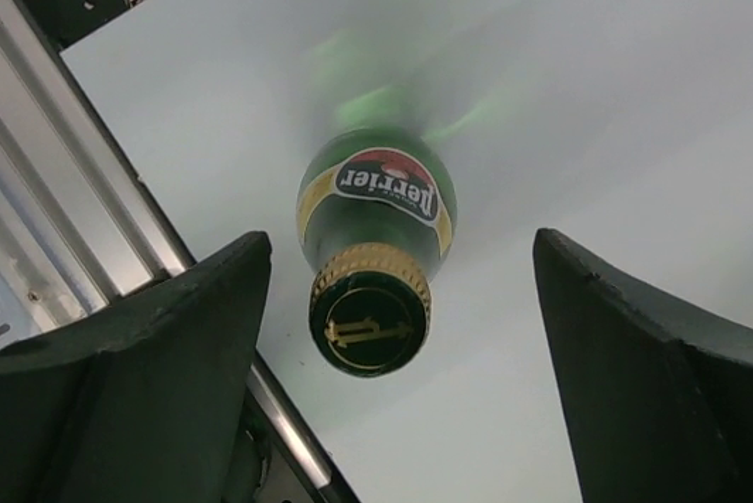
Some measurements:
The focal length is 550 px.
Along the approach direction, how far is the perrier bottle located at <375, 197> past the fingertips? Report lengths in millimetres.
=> 14 mm.
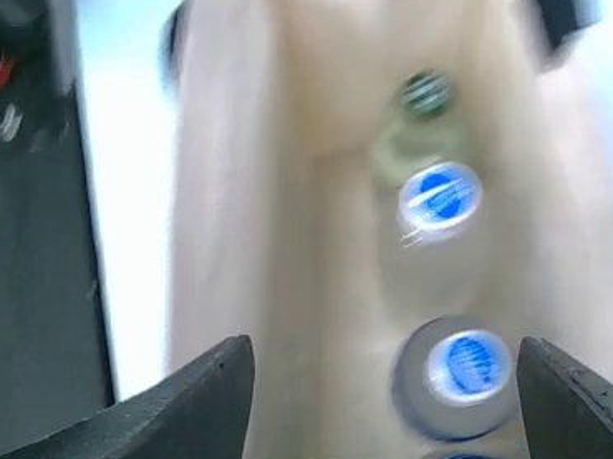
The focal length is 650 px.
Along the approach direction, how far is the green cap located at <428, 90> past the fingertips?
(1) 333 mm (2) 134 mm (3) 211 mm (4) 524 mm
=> 3
